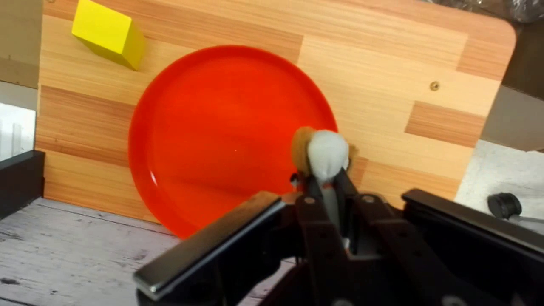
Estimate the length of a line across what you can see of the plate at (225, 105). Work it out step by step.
Actual size ≈ 18.1 cm
Edge pixels: (130, 170), (317, 88)
Size in the image = √((317 - 130)² + (170 - 88)²) = 204 px
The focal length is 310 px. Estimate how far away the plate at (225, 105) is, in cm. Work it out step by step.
Depth = focal length · actual size / size in the image = 310 · 18.1 / 204 = 27.5 cm
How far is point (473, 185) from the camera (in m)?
0.805
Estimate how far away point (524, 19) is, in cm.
73.3
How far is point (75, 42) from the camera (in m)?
0.280
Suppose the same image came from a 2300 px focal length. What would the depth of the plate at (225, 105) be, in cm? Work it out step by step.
Depth = focal length · actual size / size in the image = 2300 · 18.1 / 204 = 204.1 cm
